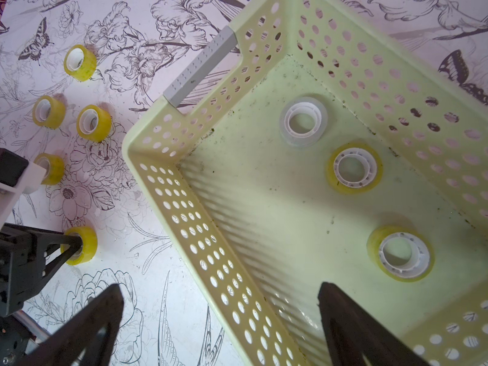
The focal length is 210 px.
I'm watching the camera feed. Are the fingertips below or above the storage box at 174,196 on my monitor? Below
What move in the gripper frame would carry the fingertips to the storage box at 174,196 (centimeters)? 5.1 left, 2.2 down, 12.2 forward
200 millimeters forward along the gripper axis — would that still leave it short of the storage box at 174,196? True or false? False
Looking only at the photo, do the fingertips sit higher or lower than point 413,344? Higher
